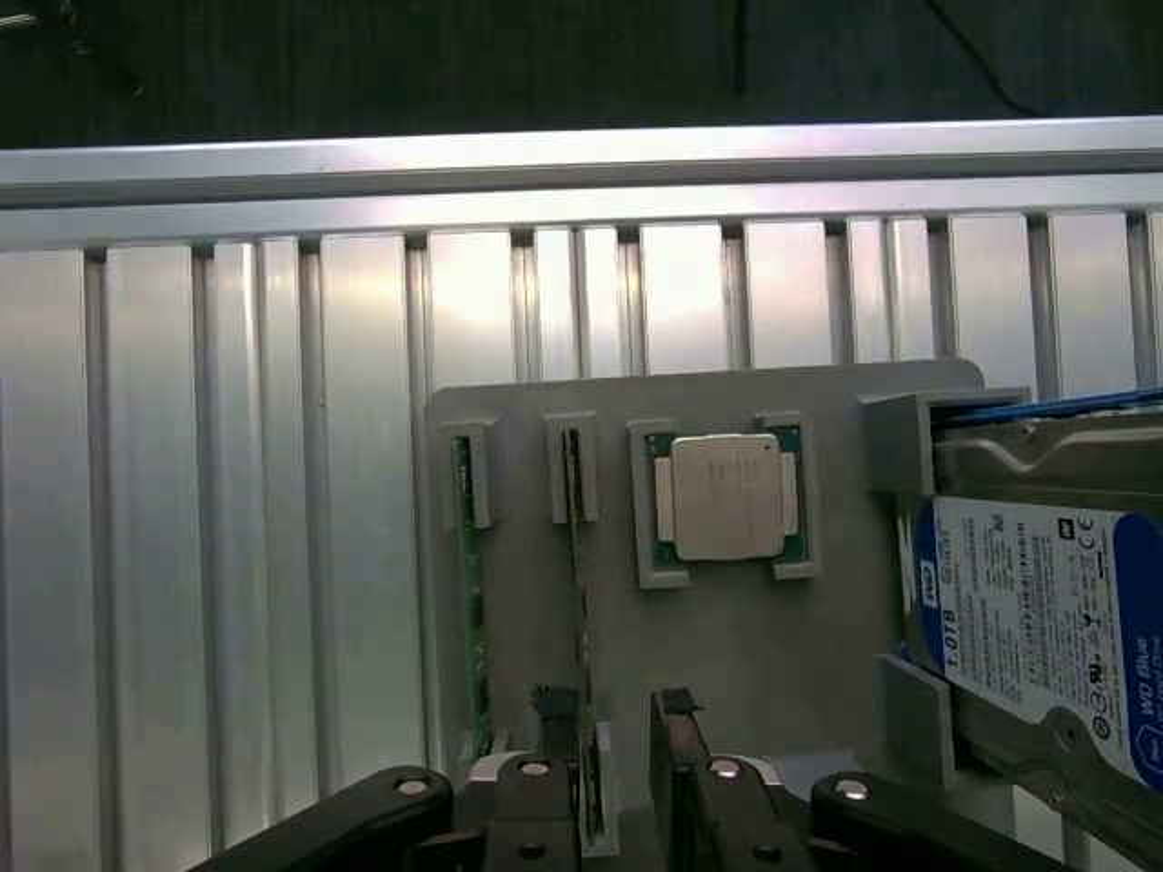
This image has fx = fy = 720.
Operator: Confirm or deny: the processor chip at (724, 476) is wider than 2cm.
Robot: Yes
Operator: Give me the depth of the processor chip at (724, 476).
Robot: 24.7cm
